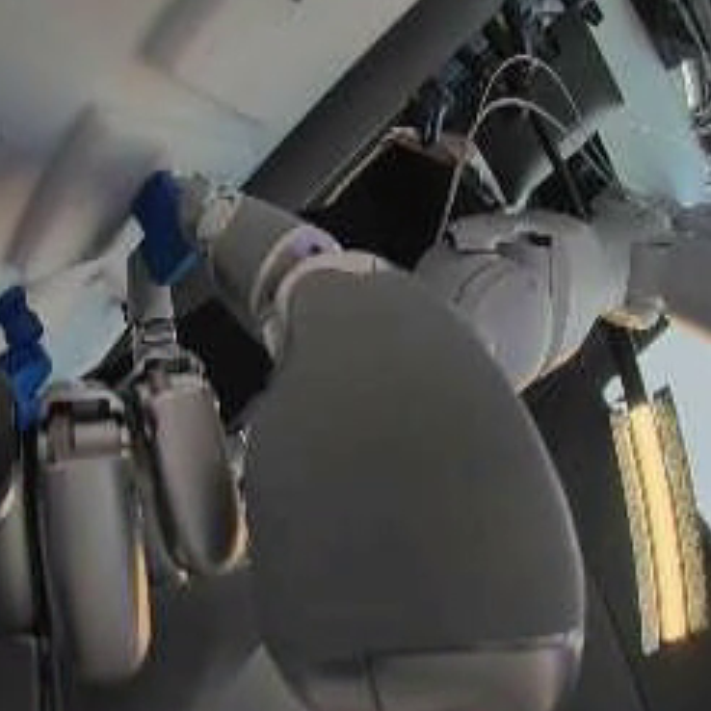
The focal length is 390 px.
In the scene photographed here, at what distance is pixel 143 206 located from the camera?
0.11 metres

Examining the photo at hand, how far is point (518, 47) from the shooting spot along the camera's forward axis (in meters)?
0.58

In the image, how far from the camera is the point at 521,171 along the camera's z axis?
127.0 cm

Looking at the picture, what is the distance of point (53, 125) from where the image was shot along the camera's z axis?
2.44 inches

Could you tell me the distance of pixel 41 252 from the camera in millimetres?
84

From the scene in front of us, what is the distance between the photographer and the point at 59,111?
0.06 m

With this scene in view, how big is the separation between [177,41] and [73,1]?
1.22 inches

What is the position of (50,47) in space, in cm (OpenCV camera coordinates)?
(-5.2, -4.6, 4.7)

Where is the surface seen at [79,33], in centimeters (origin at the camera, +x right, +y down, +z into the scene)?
(-4.9, -5.0, 5.1)

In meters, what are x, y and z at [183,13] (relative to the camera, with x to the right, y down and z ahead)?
(-0.036, -0.064, 0.070)

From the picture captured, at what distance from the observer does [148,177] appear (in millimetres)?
113

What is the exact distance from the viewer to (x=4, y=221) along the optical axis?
0.07m

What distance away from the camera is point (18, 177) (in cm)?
6.2
